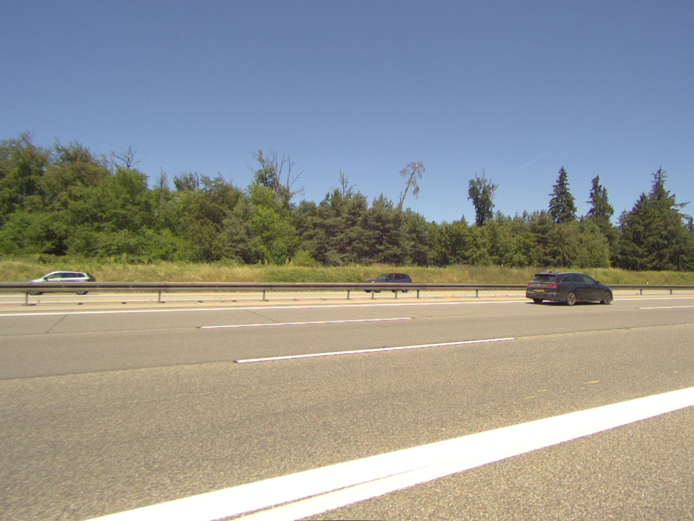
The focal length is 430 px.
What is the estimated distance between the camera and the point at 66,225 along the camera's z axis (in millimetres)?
53175

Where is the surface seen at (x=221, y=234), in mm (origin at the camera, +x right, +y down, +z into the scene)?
(-16272, -3279, 55461)

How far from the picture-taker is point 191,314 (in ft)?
36.8

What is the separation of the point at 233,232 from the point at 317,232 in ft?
47.0

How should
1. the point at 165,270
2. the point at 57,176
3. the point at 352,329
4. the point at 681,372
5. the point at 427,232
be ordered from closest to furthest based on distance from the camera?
the point at 681,372 < the point at 352,329 < the point at 165,270 < the point at 57,176 < the point at 427,232

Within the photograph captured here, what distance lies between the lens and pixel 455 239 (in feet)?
223

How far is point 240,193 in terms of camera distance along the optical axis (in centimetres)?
7346

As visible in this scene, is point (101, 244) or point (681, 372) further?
point (101, 244)

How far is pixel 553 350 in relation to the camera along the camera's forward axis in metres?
7.59

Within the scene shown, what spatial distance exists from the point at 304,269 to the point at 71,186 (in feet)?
114

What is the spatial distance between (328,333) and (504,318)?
5.78 metres

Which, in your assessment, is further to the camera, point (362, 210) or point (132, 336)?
point (362, 210)

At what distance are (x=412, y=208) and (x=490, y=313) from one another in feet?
208

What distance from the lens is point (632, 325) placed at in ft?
36.9

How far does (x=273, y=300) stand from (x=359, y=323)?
20.3 ft

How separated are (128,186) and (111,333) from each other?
56.5m

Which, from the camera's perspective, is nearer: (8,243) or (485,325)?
(485,325)

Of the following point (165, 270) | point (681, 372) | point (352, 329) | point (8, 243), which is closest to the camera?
point (681, 372)

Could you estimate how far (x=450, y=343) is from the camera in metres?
8.12

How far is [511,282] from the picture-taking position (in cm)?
1744

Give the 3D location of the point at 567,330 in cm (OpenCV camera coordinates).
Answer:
(522, 158, 1011)

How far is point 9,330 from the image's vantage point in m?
8.37

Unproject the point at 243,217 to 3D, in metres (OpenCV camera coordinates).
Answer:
(-14.70, -5.90, 60.68)
